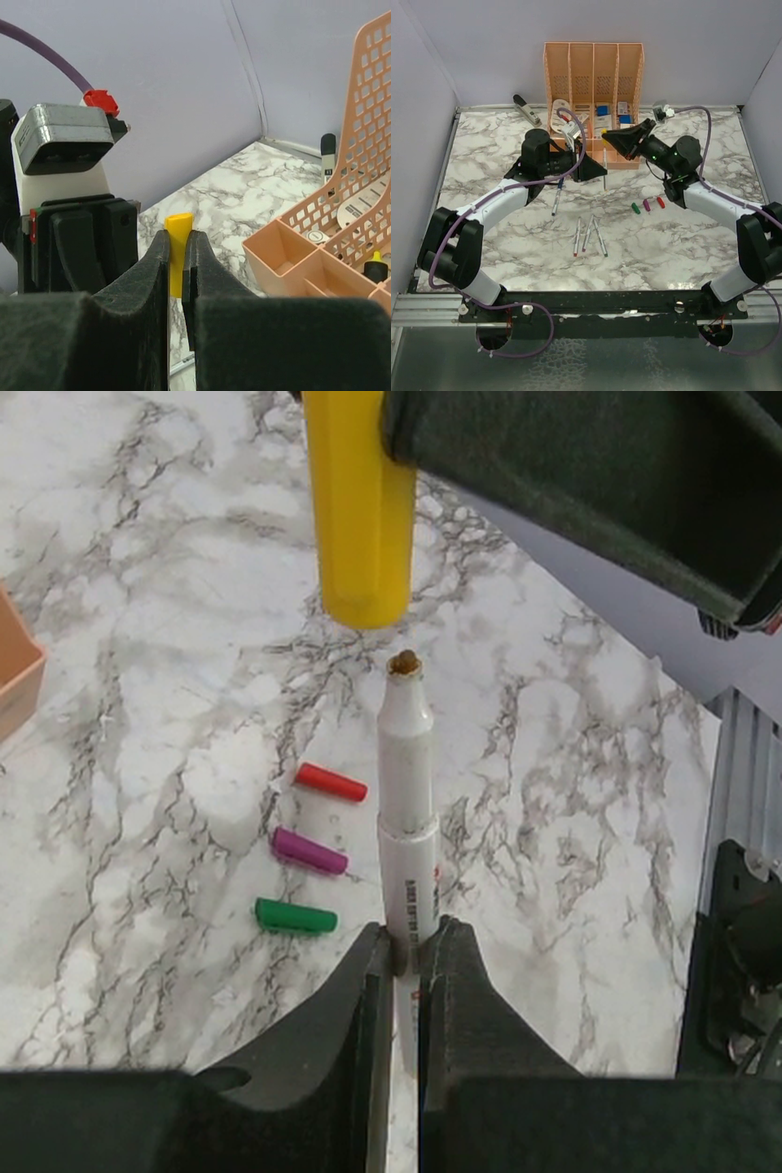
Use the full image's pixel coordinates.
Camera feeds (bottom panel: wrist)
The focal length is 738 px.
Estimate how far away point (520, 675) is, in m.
0.572
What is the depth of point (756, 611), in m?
0.120
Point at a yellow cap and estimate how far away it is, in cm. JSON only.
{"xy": [361, 502], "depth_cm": 7.4}
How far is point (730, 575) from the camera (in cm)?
11.5
